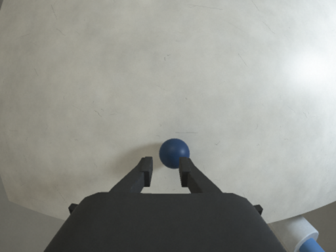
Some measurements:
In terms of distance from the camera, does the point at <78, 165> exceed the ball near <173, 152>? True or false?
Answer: true
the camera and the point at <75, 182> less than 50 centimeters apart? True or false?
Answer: true
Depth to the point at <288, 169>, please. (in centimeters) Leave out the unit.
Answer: 23.9
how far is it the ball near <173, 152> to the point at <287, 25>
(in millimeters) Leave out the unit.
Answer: 280
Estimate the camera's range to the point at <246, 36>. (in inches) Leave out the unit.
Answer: 8.2
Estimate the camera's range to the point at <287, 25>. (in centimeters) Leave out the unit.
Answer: 20.1
